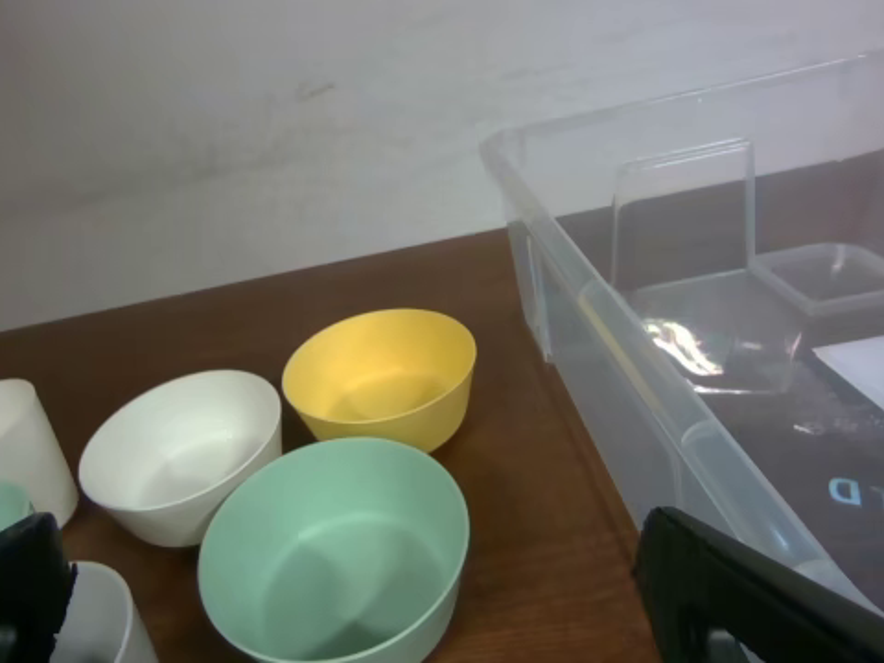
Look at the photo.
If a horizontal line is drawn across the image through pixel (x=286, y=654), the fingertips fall above it.
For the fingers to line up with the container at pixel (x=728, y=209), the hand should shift 269 mm right.
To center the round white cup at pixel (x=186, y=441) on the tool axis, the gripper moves 113 mm left and 165 mm down.
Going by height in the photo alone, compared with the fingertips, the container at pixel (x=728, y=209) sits higher.
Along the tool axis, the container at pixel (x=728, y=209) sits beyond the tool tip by 358 mm.
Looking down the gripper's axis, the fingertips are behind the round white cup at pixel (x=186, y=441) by 250 mm.
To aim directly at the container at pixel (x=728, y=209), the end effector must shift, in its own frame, down.
